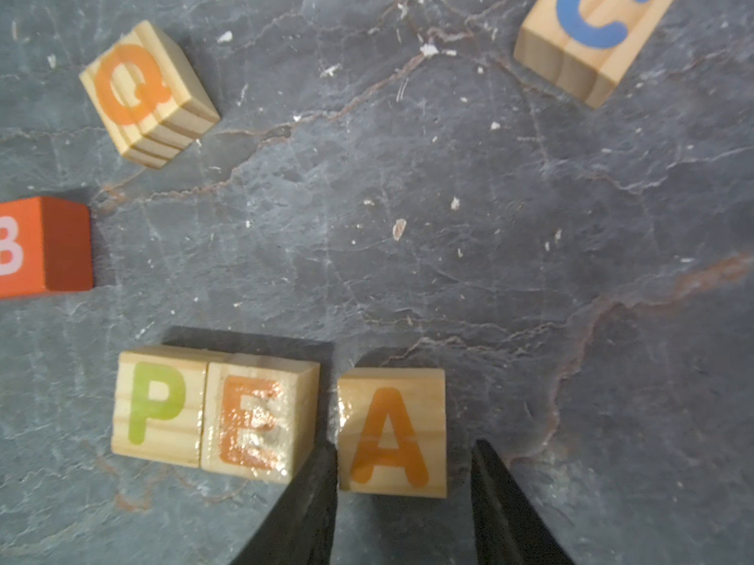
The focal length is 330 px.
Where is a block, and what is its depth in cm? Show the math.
Position in the image: (391, 402)
Edge pixels: (339, 433), (445, 432)
Size in pixels = √((445 - 339)² + (433 - 432)²) = 106 px
Physical size ≈ 3.0 cm
Distance from the camera = focal length × physical size / size in pixels = 330 × 3.0 / 106 = 9.3 cm
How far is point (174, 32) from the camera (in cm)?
12.1
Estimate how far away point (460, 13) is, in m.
0.11
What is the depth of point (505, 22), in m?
0.11
